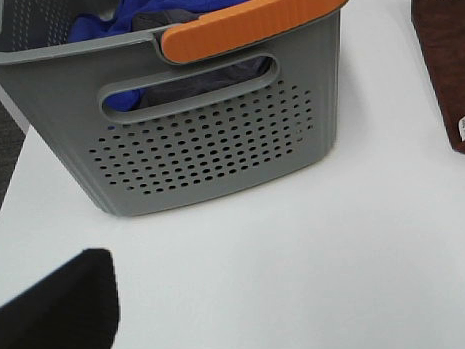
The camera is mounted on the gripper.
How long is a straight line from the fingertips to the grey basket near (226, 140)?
About 27.0 cm.
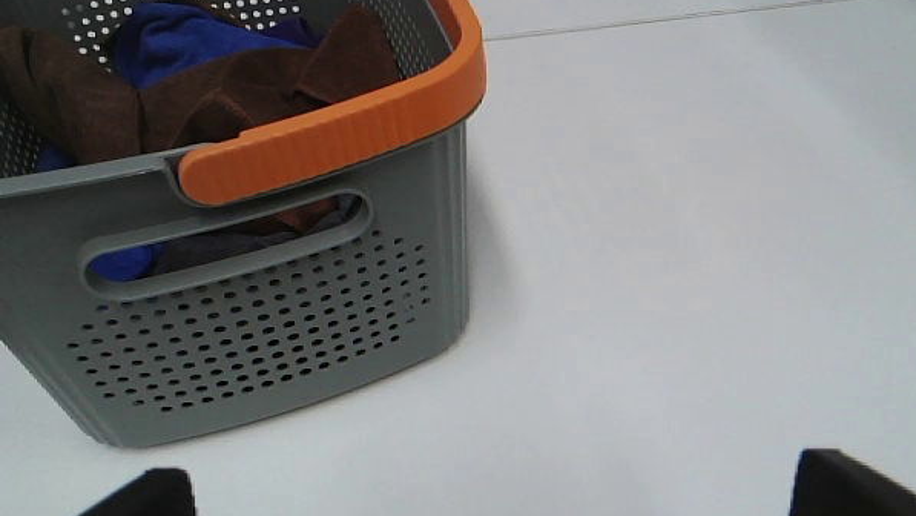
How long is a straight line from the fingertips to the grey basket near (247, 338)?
About 27.9 cm.
